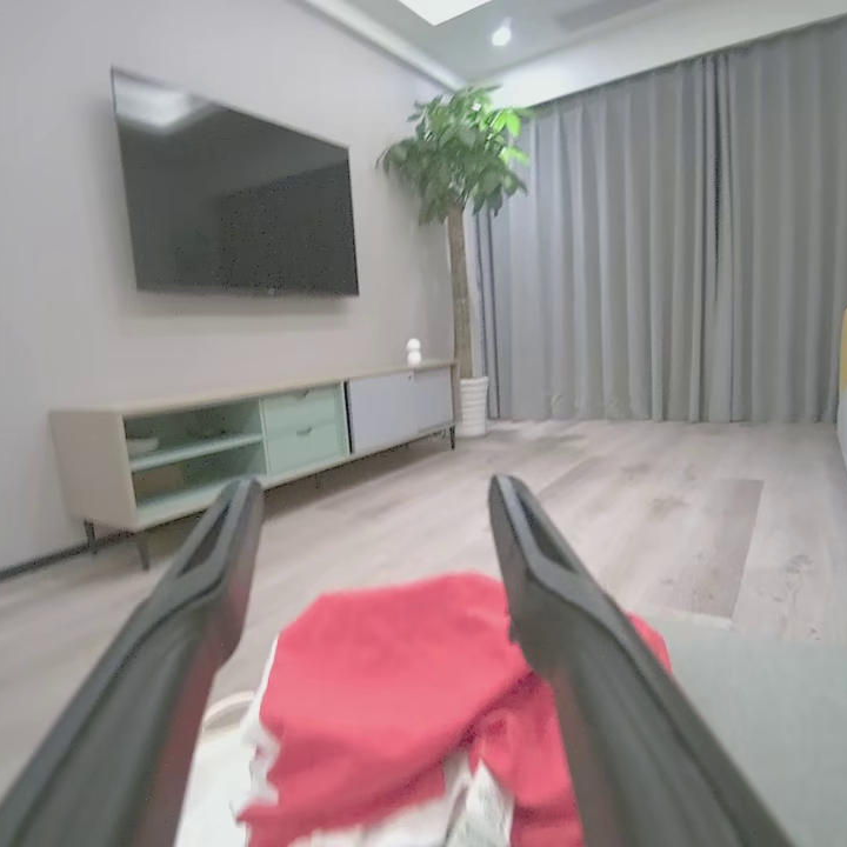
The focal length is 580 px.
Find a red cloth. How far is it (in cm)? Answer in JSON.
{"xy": [405, 684], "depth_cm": 34.6}
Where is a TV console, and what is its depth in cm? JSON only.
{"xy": [274, 433], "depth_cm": 212.0}
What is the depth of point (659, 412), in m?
3.503
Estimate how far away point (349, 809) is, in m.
0.307
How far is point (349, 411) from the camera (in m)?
2.428
